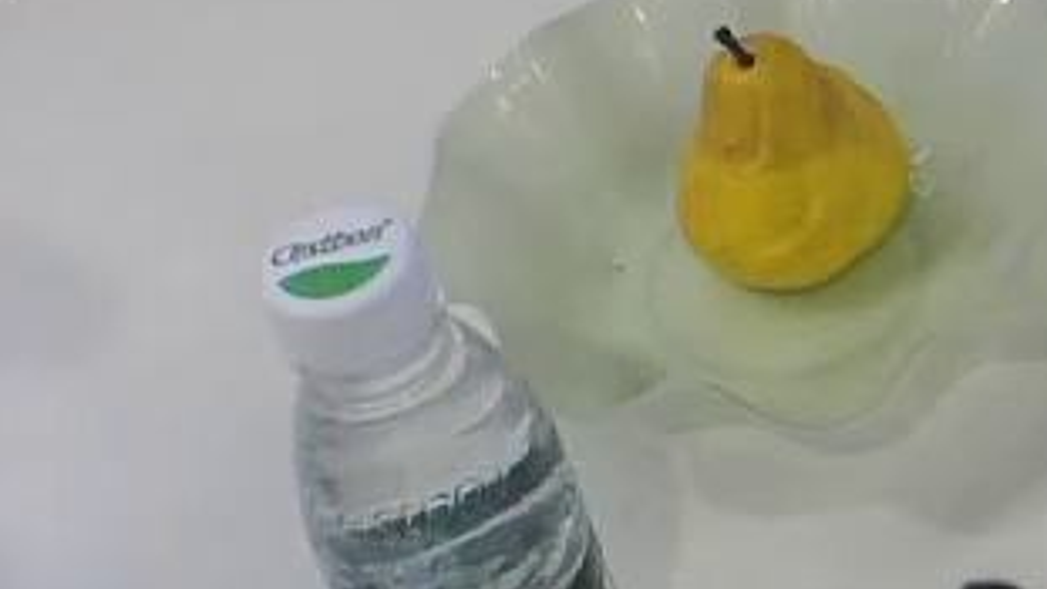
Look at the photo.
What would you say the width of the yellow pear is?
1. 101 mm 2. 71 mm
2
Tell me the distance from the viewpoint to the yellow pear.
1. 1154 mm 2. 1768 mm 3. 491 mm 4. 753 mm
3
